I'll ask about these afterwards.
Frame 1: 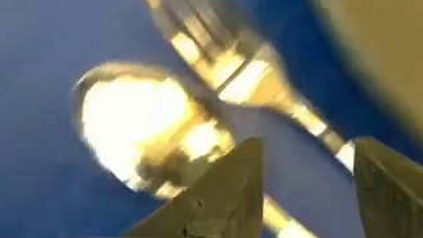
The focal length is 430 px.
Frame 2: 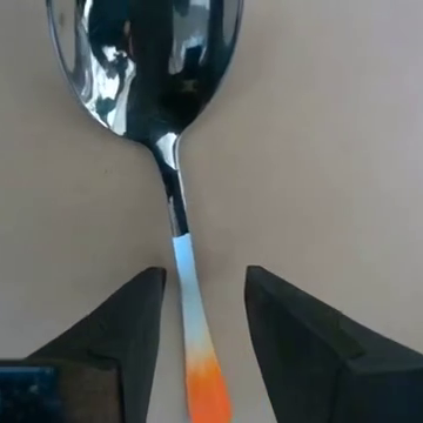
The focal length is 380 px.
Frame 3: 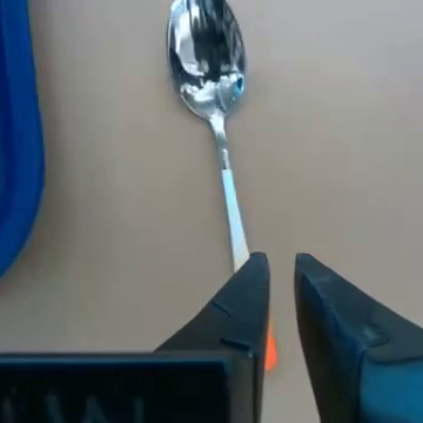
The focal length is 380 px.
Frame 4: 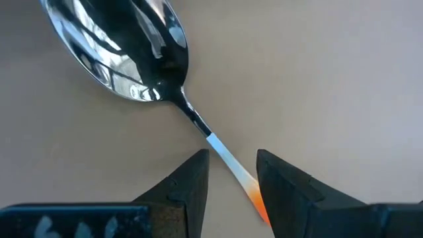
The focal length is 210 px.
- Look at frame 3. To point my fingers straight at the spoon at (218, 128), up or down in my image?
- up
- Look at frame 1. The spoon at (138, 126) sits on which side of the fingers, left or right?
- left
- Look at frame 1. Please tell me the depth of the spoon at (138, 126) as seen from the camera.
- ~132mm
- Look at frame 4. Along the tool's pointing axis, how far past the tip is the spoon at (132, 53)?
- ~7mm
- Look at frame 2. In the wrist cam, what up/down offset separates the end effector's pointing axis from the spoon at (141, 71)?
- 57mm up
